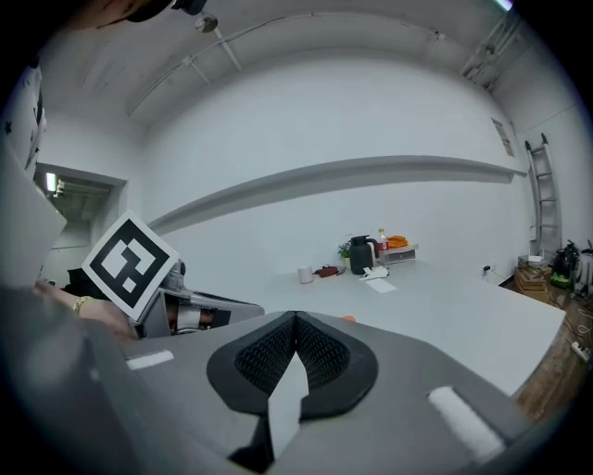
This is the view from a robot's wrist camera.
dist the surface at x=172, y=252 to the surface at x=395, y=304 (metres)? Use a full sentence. The actual distance between the surface at x=172, y=252 and the surface at x=395, y=304 is close to 0.548 metres.
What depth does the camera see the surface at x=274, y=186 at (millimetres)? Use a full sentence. The surface at x=274, y=186 lies at roughly 1033 millimetres from the camera.
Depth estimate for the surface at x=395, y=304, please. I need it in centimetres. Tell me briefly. The surface at x=395, y=304 sits 37.6 centimetres from the camera.
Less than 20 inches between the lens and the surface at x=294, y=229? no
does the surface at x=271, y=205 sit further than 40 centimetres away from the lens yes
